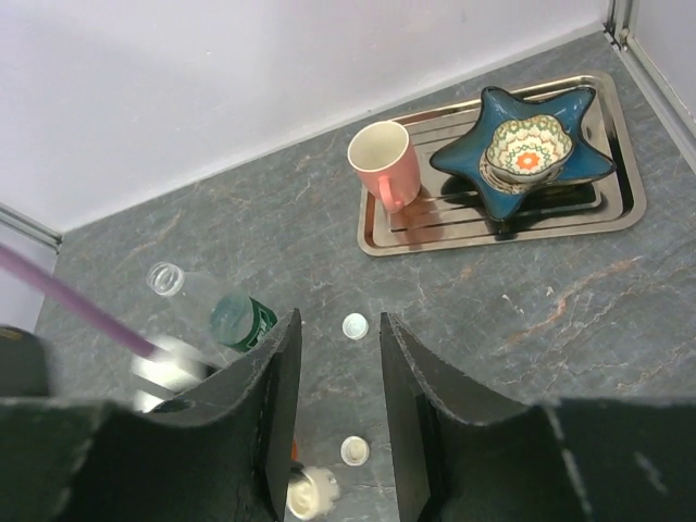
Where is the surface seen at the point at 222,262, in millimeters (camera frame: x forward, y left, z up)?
(707, 205, -1)

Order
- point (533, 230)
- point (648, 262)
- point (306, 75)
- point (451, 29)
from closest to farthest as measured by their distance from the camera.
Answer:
point (648, 262), point (533, 230), point (451, 29), point (306, 75)

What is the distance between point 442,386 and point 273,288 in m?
0.57

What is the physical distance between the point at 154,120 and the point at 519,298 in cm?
65.9

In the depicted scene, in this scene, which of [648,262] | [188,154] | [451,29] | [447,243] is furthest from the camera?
[188,154]

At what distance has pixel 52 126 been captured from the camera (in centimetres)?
73.8

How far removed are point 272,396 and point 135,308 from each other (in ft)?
2.45

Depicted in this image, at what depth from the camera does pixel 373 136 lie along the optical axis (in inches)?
22.29

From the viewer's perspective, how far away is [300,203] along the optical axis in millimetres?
697

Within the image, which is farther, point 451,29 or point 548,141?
point 451,29

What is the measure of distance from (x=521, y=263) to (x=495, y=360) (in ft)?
0.40

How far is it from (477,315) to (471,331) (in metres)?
0.02

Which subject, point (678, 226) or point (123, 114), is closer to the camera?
point (678, 226)

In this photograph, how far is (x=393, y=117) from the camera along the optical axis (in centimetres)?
70.3

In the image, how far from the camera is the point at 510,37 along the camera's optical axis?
0.66 meters

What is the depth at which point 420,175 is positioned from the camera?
580mm

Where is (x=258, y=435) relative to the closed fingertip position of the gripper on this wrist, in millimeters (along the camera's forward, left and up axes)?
(-73, 14, -10)

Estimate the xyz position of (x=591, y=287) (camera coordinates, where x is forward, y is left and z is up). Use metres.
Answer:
(0.462, -0.268, -0.028)

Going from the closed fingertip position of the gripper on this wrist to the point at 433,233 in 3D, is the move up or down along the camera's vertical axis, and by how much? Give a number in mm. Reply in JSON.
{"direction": "up", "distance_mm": 59}

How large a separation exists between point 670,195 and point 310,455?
50.8 cm

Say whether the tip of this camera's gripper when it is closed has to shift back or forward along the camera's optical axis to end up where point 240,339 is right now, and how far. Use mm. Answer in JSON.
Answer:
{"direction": "forward", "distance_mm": 335}

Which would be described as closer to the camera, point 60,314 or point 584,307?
point 584,307

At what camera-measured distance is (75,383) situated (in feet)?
2.35

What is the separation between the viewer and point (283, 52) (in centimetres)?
65.5

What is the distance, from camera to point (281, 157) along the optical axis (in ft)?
2.54

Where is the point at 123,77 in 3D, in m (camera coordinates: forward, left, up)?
(0.670, 0.354, 0.293)

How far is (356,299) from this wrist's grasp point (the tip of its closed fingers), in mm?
425
